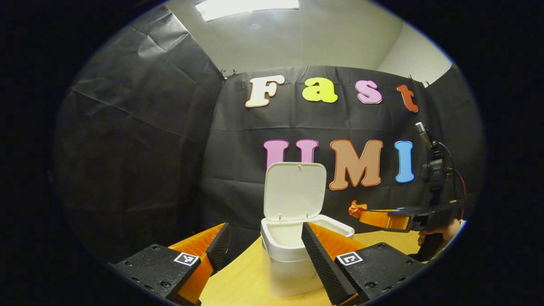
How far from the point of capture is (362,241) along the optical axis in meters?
0.513

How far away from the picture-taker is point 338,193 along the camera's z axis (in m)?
0.691

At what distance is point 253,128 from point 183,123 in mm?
418

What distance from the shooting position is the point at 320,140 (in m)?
0.752

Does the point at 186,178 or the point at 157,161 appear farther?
the point at 186,178

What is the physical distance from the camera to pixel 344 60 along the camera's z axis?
1.298m

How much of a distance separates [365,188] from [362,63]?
138.5cm

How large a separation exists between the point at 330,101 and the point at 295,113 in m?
0.244

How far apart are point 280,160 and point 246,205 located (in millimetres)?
366

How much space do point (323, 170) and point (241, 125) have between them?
65.0cm

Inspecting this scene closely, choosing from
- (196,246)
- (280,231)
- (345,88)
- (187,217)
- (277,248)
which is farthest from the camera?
(345,88)

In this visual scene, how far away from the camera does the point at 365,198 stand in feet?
2.128

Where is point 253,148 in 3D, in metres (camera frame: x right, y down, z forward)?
(-0.107, -0.032, 0.842)

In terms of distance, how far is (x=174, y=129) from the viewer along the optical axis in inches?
22.12

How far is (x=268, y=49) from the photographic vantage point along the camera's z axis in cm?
130.9

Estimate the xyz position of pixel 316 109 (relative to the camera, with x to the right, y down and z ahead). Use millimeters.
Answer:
(266, -293, 792)

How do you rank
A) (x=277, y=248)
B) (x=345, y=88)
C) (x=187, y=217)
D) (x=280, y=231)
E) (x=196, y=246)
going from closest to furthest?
(x=196, y=246), (x=277, y=248), (x=280, y=231), (x=187, y=217), (x=345, y=88)

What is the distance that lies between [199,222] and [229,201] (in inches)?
10.39

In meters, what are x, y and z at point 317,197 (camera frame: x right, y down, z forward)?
(0.139, 0.152, 0.398)

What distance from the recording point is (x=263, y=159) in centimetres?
81.6

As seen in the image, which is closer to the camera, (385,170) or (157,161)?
(157,161)

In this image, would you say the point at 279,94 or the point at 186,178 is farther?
the point at 279,94

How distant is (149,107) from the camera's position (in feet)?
1.291
